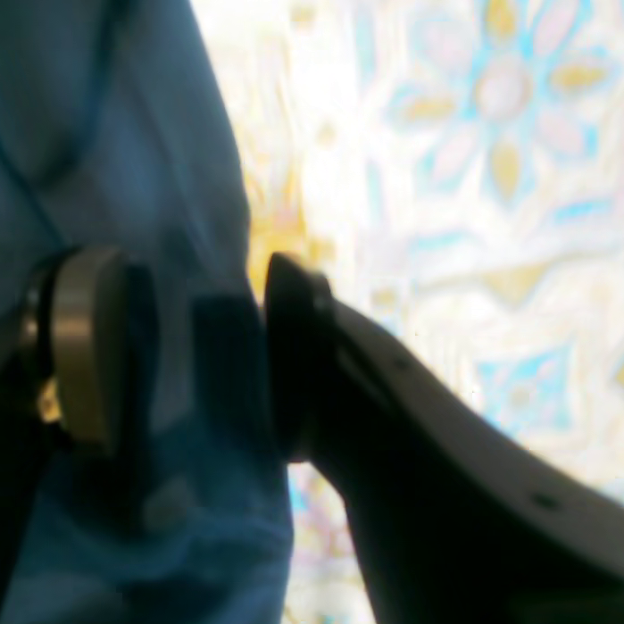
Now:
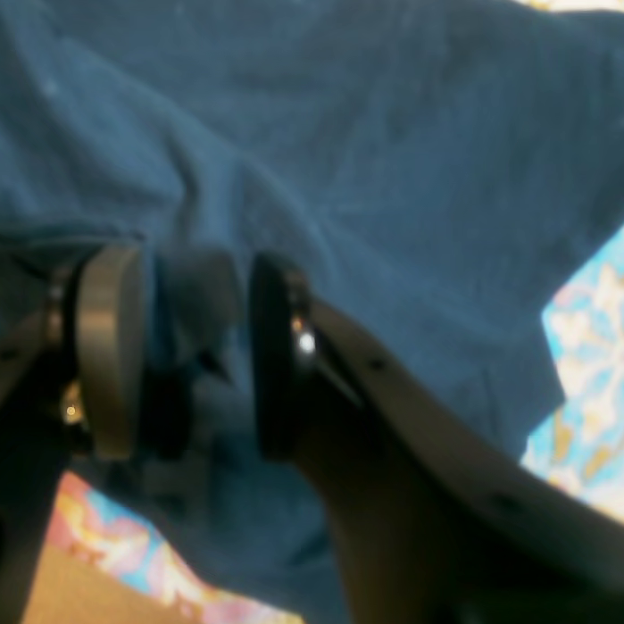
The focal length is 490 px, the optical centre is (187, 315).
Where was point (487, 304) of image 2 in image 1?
out of view
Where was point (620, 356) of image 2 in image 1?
out of view
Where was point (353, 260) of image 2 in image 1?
out of view
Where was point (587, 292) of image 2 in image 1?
out of view
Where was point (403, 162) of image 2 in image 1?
out of view
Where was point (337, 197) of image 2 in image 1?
out of view
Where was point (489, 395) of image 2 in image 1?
out of view
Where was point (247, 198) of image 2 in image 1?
out of view
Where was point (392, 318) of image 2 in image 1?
out of view
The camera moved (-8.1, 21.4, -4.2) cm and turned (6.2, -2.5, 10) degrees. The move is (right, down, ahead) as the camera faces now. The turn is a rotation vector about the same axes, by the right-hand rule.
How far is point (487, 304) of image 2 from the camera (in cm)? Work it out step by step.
Match in image 1: out of view, so can't triangulate
Depth by eye ≈ 15.3 cm
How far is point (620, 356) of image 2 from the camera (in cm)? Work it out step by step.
Match in image 1: out of view, so can't triangulate
Depth by eye ≈ 17.6 cm
